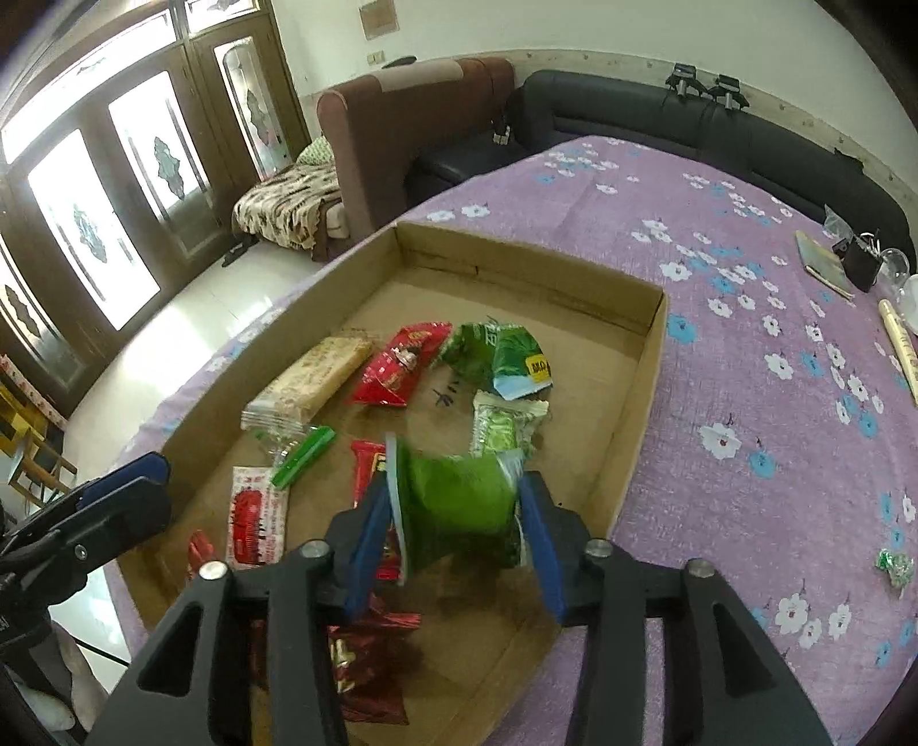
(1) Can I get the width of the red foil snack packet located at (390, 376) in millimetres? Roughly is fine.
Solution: 24 millimetres
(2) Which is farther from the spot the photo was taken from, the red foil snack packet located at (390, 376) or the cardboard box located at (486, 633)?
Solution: the red foil snack packet
